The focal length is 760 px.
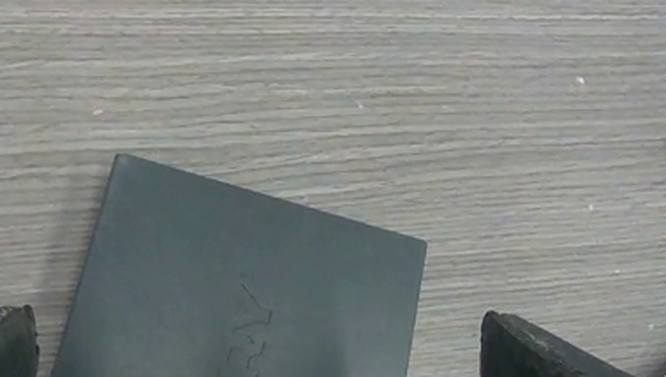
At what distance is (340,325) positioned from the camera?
0.222 meters

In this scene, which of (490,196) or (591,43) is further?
(591,43)

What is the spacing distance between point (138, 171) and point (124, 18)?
0.069 metres

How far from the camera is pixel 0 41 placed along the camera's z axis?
0.797ft

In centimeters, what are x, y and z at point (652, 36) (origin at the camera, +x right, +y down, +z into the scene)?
(13.2, -6.3, 33.2)

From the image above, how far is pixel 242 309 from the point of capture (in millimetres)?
215

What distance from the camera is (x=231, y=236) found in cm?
22.0

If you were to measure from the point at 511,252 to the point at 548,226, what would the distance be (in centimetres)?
2.0

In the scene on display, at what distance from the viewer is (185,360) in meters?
0.205

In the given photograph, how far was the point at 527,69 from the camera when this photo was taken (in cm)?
30.6

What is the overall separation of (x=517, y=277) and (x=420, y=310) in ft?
0.132

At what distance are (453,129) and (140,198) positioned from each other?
124 mm

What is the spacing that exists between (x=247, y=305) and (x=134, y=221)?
40mm

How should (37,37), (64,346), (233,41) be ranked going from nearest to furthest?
1. (64,346)
2. (37,37)
3. (233,41)

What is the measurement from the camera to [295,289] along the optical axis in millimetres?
221

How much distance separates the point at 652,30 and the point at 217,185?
8.23 inches

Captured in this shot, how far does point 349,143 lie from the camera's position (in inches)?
10.66

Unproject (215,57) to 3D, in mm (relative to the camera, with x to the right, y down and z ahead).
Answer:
(-41, -45, 265)

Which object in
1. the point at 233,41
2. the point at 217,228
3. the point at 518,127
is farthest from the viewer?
the point at 518,127

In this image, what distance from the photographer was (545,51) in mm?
311

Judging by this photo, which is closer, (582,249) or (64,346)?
(64,346)

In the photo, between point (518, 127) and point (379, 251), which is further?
point (518, 127)

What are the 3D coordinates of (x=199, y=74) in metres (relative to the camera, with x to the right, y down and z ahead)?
(-0.046, -0.039, 0.261)
